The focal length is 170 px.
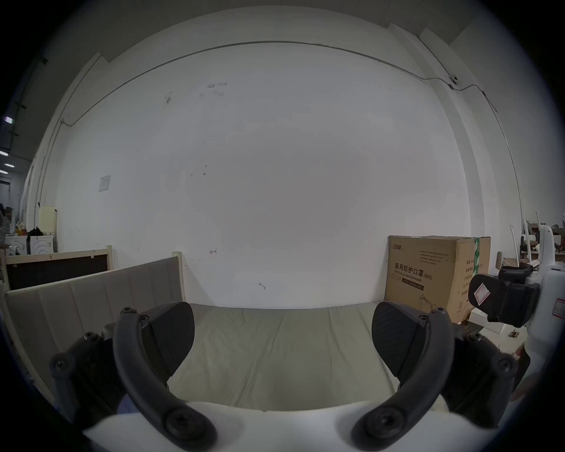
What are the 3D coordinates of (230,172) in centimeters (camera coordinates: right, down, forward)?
(-35.9, -37.4, 107.1)

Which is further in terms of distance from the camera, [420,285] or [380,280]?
[380,280]

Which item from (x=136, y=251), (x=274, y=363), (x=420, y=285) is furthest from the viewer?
(x=136, y=251)

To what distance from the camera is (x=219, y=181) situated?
3.501ft

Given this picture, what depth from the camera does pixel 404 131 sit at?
1095 mm

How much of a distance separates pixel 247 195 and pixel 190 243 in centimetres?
52.3

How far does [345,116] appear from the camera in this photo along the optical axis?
109.5 centimetres

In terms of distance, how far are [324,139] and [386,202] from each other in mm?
653

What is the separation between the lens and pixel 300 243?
1071mm

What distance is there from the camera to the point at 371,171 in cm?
109.2

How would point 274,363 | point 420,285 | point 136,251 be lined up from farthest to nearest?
point 136,251 > point 420,285 > point 274,363

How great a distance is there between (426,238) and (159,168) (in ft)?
6.189

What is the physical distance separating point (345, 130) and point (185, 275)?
5.277 ft

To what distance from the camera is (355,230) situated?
108.3 centimetres

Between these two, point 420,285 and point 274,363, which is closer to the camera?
point 274,363

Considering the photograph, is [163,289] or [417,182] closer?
[163,289]

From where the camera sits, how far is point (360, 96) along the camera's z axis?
1.100m

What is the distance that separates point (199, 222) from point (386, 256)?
4.501 feet

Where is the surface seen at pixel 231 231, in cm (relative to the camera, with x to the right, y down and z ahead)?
(-33.4, 3.2, 106.3)

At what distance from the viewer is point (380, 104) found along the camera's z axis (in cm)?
109.8

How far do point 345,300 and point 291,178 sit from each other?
933 millimetres

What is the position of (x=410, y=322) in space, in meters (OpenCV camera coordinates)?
(0.058, 0.043, 0.052)

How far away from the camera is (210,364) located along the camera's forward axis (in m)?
0.465
